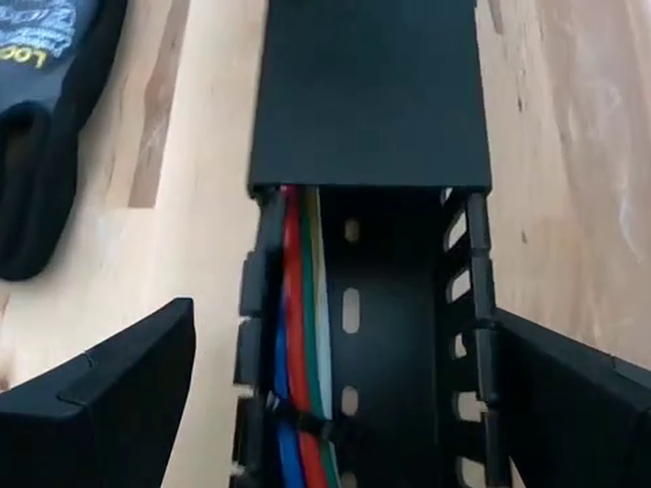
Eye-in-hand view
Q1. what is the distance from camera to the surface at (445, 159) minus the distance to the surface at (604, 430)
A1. Around 2.6 cm

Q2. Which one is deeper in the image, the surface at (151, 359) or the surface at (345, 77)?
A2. The surface at (345, 77)

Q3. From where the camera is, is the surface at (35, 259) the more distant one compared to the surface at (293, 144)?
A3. Yep

